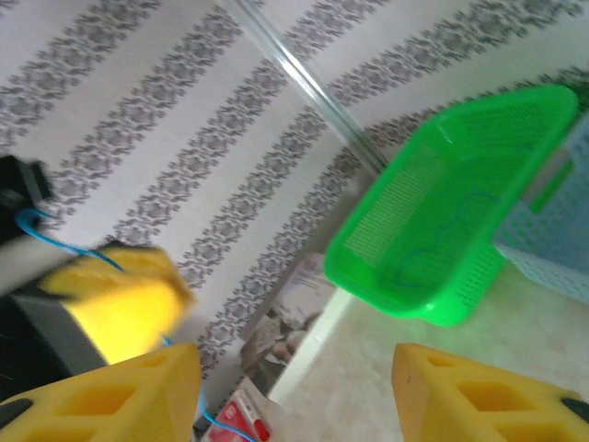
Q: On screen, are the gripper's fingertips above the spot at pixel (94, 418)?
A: Yes.
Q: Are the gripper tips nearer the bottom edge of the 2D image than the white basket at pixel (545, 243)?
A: Yes.
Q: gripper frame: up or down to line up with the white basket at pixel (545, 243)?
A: Move the gripper down.
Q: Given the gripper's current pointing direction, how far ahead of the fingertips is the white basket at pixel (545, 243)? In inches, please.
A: About 11.9 in along the axis.
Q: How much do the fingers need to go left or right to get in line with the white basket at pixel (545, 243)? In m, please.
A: Approximately 0.298 m to the right.
